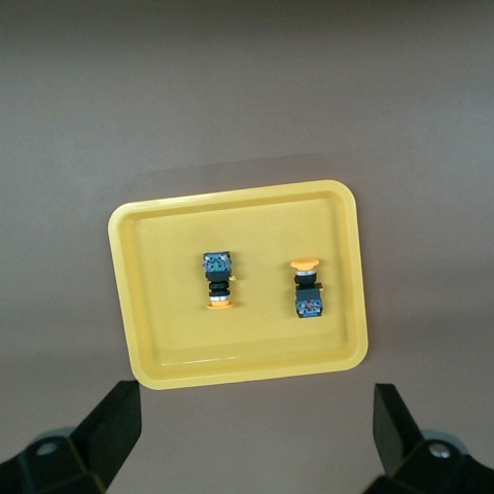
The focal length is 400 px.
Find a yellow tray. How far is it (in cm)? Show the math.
Position in the image: (183, 344)
Edge pixels: (119, 298), (361, 272)
Size in pixels = sqrt((361 - 119)^2 + (298 - 272)^2) = 243 px
Physical size: about 33.4 cm
Depth = focal length * physical size / size in pixels = 400 * 33.4 / 243 = 55.0 cm
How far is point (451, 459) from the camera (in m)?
0.101
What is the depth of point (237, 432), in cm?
59.9
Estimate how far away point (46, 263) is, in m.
0.570
